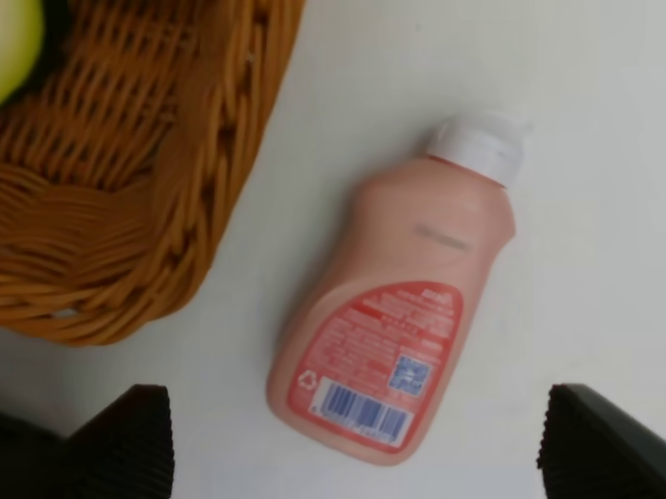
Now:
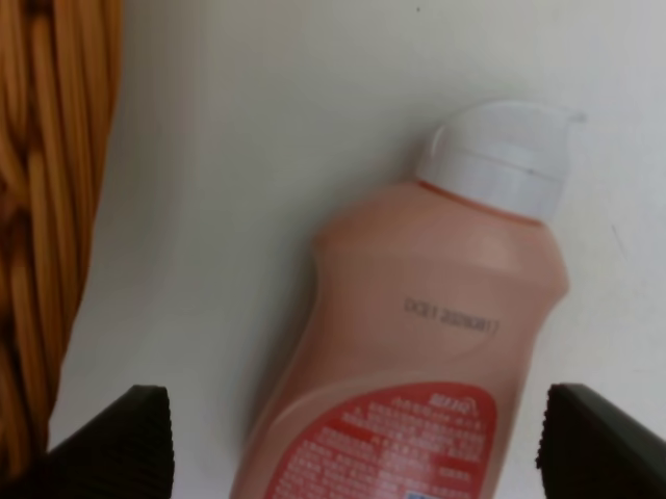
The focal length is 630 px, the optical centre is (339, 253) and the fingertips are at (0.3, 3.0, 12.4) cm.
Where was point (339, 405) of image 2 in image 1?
[362, 294]
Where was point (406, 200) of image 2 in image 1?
[420, 165]
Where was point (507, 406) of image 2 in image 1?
[470, 303]
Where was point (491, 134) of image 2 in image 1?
[475, 128]
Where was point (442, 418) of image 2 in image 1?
[429, 305]
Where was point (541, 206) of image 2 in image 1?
[504, 175]
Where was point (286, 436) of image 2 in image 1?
[323, 314]
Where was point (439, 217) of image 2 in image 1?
[441, 176]
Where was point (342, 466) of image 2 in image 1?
[359, 335]
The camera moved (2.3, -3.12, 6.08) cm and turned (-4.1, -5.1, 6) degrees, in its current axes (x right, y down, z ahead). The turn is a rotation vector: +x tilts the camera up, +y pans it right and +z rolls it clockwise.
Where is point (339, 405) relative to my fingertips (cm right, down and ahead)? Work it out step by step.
In image 1: (362, 294)
Lens distortion: small
With the camera's turn undone = (362, 294) rotated by (4.1, 5.1, -6) degrees = (420, 243)
Parallax in y = 243 − 405 = -162 px
Pixels from centre = 243 − 253 = -10 px
Depth = (focal length × move down − pixels from centre × move ahead) / parallax = (630 × (-3.12) − (-10) × 6.08) / (-162) = (-1965.6 − (-60.8)) / (-162) = -1904.8 / (-162) = 11.8 cm
Right of the camera = (x − centre x) × depth / focal length = (339 − 339) × 11.8 / 630 = 0.0 cm
Down from the camera = (y − centre y) × depth / focal length = (405 − 253) × 11.8 / 630 = 2.8 cm
From the fingertips = (right, down, depth) − fingertips = (0.0, 2.8, 11.8) − (0.3, 3.0, 12.4) = (-0.3, -0.2, -0.6) cm
Would closing now pinch that exact spot? yes
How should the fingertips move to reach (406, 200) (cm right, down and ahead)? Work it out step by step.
In image 1: (420, 165)
Lens distortion: small
With the camera's turn undone = (420, 165) rotated by (4.1, 5.1, -6) degrees = (467, 106)
Parallax in y = 106 − 200 = -94 px
Pixels from centre = 106 − 253 = -147 px
Depth = (focal length × move down − pixels from centre × move ahead) / parallax = (630 × (-3.12) − (-147) × 6.08) / (-94) = (-1965.6 − (-893.76)) / (-94) = -1071.84 / (-94) = 11.4 cm
Right of the camera = (x − centre x) × depth / focal length = (406 − 339) × 11.4 / 630 = 1.2 cm
Down from the camera = (y − centre y) × depth / focal length = (200 − 253) × 11.4 / 630 = -1.0 cm
From the fingertips = (right, down, depth) − fingertips = (1.2, -1.0, 11.4) − (0.3, 3.0, 12.4) = (0.9, -4.0, -1.0) cm
Would closing now pinch that exact spot? no
